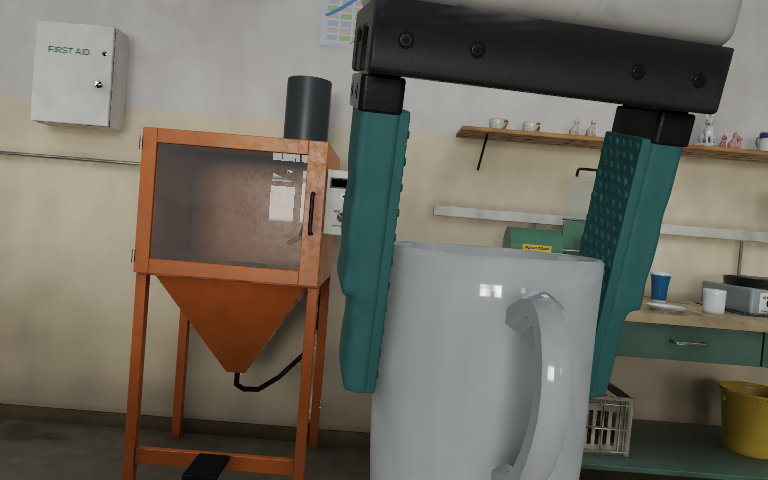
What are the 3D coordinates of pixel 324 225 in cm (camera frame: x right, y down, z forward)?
(-22.8, -5.6, 217.4)

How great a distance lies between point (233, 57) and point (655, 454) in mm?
2588

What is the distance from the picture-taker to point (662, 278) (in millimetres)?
2526

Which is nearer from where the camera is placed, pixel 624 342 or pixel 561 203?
pixel 624 342

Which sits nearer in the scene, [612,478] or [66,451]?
[66,451]

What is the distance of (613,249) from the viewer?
0.20 metres

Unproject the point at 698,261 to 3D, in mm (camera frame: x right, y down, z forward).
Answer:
(1550, 106, 2797)

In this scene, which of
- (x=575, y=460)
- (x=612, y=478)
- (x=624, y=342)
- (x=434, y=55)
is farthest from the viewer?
(x=612, y=478)

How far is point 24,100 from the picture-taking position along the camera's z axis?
9.050 feet

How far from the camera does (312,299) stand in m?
2.18

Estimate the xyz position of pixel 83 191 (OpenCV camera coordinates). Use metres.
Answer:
(-1.469, -0.237, 2.773)

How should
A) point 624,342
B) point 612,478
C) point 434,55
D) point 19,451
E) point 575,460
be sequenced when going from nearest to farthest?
1. point 434,55
2. point 575,460
3. point 624,342
4. point 19,451
5. point 612,478

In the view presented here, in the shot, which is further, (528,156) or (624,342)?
(528,156)

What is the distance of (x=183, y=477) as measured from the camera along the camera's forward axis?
2008 mm

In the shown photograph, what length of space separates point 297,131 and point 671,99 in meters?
2.38

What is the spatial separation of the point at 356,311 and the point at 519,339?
5.4 cm

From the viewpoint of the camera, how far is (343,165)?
2775mm

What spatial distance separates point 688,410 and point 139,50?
3227mm

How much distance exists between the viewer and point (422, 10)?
154mm

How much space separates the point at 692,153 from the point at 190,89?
2418 mm

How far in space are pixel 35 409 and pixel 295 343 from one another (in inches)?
51.91

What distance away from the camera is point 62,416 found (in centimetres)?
279.4

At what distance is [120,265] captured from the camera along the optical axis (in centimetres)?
278.5
